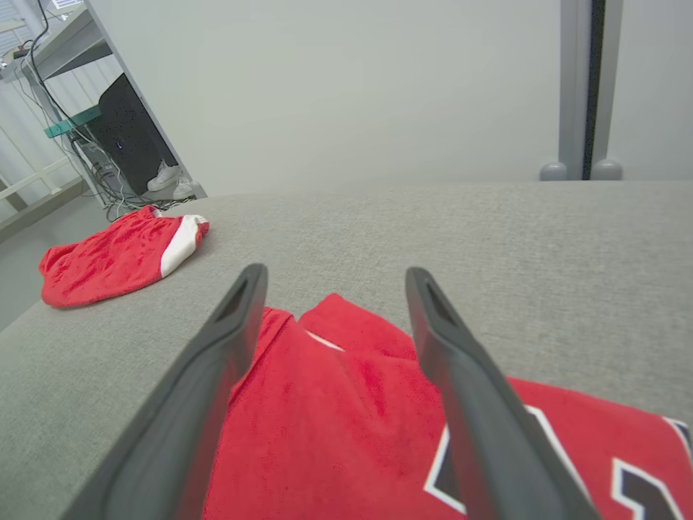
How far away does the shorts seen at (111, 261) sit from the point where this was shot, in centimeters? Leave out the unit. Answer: 42.8
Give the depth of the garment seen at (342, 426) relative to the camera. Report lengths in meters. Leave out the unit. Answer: 0.137
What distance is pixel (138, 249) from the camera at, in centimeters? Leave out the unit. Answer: 41.4
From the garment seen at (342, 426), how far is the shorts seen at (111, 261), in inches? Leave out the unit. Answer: 16.4
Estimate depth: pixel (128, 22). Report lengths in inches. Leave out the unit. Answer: 30.6
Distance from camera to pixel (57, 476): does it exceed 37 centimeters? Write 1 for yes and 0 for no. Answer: 0
